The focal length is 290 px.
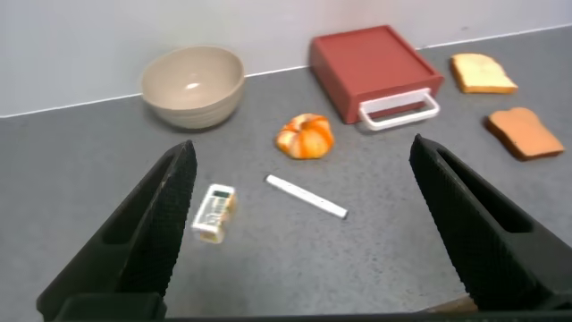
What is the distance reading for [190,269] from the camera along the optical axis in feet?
1.36

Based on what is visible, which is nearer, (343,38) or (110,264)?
(110,264)

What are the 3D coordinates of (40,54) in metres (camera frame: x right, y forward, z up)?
(-0.463, 0.552, 0.204)

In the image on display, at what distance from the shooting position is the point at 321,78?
65.4 cm

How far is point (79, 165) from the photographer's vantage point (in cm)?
53.7

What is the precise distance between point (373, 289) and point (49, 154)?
626 millimetres

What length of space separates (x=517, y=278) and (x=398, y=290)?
37.6 centimetres

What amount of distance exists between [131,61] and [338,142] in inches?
18.17

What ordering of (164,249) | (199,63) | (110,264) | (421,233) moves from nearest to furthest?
(110,264)
(164,249)
(421,233)
(199,63)

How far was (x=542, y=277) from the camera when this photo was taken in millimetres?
62

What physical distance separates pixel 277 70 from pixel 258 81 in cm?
6.2

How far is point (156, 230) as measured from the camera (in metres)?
0.08

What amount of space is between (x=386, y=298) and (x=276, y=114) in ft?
1.27

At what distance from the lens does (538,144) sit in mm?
518

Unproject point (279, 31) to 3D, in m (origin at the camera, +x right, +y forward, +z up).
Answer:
(-0.003, 0.634, 0.282)

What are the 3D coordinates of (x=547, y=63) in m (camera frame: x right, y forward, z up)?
(0.658, 0.705, 0.239)

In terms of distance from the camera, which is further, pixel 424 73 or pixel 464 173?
pixel 424 73

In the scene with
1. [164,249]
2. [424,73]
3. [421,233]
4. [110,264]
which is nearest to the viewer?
[110,264]

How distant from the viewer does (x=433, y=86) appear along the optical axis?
0.56 meters

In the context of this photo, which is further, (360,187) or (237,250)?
(360,187)

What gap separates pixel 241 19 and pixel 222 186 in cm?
36.2

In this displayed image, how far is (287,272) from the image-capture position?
0.41m

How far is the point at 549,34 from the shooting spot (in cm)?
78.4
